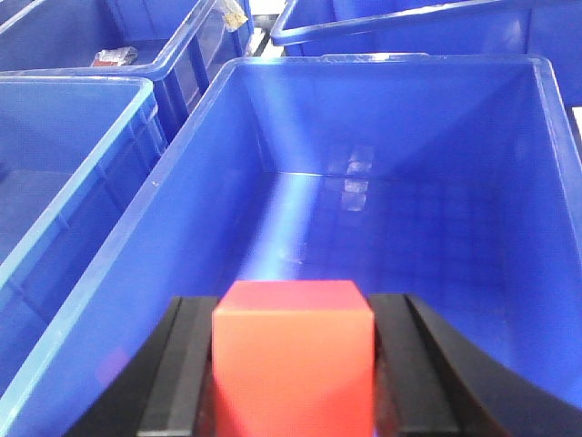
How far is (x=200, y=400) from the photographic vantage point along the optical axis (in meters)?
0.079

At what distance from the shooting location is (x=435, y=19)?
0.585m

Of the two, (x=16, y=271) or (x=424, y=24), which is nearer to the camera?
(x=16, y=271)

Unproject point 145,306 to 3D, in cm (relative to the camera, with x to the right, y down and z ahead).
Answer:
(-12.8, 9.1, 40.0)

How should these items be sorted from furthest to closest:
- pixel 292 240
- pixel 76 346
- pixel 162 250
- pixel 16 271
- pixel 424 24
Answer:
pixel 424 24, pixel 292 240, pixel 162 250, pixel 16 271, pixel 76 346

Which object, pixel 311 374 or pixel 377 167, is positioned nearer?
pixel 311 374

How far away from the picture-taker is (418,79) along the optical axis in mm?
508

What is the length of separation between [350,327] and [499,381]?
31mm

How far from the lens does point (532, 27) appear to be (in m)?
0.577

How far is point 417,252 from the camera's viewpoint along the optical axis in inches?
20.38

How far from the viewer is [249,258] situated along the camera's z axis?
54.3 centimetres

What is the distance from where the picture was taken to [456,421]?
0.238 feet

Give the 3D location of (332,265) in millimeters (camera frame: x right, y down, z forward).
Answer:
(48, 71, 521)

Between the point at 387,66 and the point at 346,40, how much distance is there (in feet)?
0.557

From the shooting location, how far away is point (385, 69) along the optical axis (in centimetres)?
50.9

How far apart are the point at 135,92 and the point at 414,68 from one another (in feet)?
1.092

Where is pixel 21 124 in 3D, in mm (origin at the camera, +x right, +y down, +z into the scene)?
(-382, -113, 644)

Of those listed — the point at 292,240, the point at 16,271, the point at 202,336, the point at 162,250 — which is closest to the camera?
the point at 202,336

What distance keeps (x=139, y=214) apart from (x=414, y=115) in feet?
1.097

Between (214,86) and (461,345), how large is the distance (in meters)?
0.478

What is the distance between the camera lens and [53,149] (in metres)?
0.666

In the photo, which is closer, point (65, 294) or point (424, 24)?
point (65, 294)

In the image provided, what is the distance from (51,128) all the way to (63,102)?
0.058 meters
